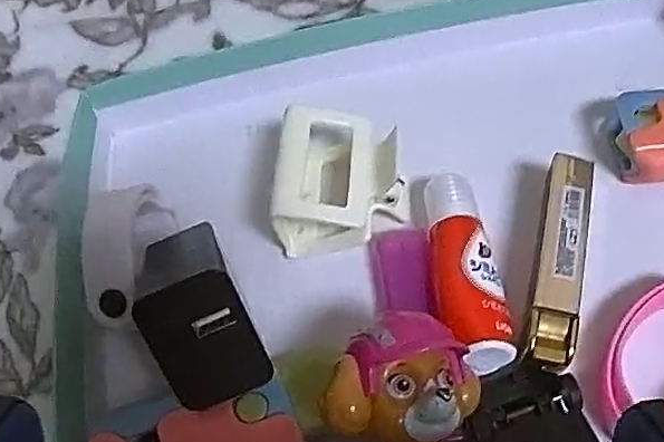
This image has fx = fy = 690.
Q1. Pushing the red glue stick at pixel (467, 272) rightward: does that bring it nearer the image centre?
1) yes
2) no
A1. 2

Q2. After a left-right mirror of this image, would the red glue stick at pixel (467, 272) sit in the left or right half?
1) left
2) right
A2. 1

